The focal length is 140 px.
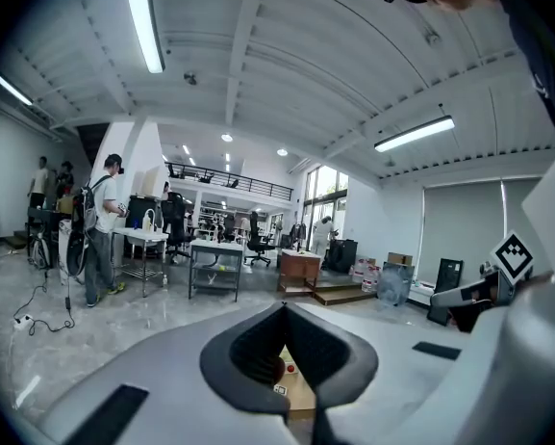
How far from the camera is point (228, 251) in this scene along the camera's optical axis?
72.47 inches

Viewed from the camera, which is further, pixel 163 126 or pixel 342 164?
pixel 163 126

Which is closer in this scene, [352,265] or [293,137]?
[293,137]

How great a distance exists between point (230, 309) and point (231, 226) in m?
3.238

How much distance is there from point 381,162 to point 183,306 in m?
4.343

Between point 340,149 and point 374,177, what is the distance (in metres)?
1.685

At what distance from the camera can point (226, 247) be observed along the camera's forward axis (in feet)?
6.184

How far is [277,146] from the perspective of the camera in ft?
8.412

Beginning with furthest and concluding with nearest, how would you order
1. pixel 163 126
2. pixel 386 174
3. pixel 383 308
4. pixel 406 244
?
pixel 163 126 > pixel 386 174 > pixel 406 244 > pixel 383 308

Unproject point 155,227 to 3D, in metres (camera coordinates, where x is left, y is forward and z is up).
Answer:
(1.740, 1.729, -0.054)

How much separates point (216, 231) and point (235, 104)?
1980 mm

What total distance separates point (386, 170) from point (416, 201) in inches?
40.49

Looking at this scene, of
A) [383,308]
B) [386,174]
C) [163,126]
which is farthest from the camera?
[163,126]

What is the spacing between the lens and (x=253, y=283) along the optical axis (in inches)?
92.64

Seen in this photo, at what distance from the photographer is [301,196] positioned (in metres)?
7.087

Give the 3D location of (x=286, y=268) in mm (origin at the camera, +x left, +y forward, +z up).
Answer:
(-139, 2288, -748)

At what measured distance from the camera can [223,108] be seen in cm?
194.3

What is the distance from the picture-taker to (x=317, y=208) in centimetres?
654.1

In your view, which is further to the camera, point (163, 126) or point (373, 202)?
point (163, 126)

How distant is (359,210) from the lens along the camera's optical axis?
4025mm

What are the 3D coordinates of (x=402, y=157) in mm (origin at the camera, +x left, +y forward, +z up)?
(-2495, 2236, 1354)

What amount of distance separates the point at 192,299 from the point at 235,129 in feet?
8.663

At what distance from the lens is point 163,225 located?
2.091 m
